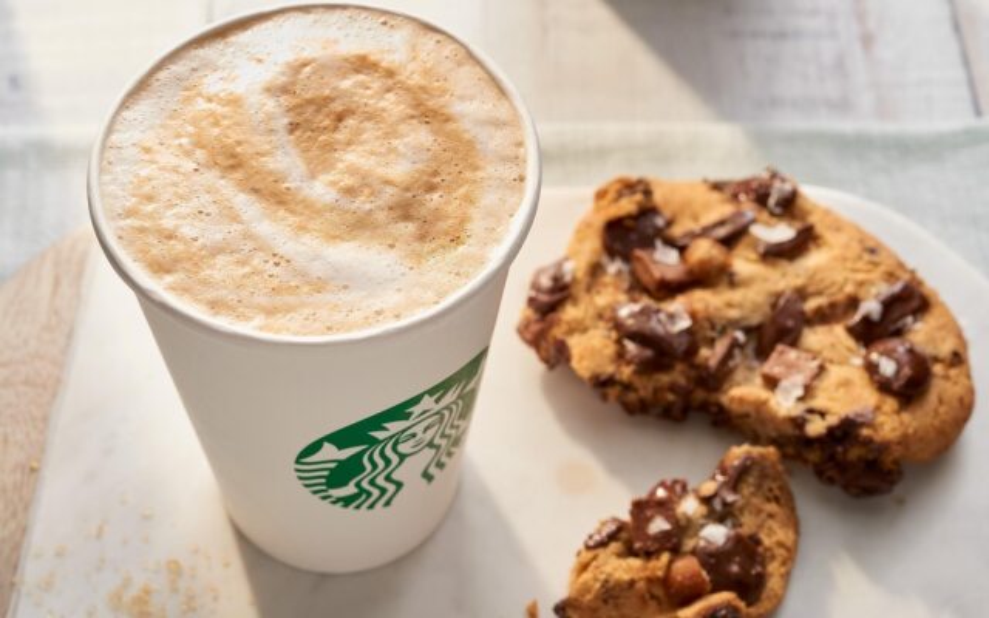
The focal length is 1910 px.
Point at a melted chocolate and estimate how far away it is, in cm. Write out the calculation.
Location: (734, 566)
Edges: (700, 543), (762, 589)
Size in the image = √((762 − 700)² + (589 − 543)²) = 77 px
Physical size ≈ 1.5 cm
Distance = focal length × physical size / size in the image = 1910 × 1.5 / 77 = 37.2 cm
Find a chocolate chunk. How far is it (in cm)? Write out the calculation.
Location: (887, 312)
Edges: (849, 332), (921, 292)
Size in the image = √((921 − 849)² + (332 − 292)²) = 82 px
Physical size ≈ 1.8 cm
Distance = focal length × physical size / size in the image = 1910 × 1.8 / 82 = 41.9 cm
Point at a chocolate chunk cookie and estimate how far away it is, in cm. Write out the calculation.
Location: (757, 325)
Edges: (566, 257), (971, 402)
Size in the image = √((971 − 566)² + (402 − 257)²) = 430 px
Physical size ≈ 9.2 cm
Distance = focal length × physical size / size in the image = 1910 × 9.2 / 430 = 40.9 cm
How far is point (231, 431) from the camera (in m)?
0.350
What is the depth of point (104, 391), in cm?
41.6
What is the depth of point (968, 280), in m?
0.436
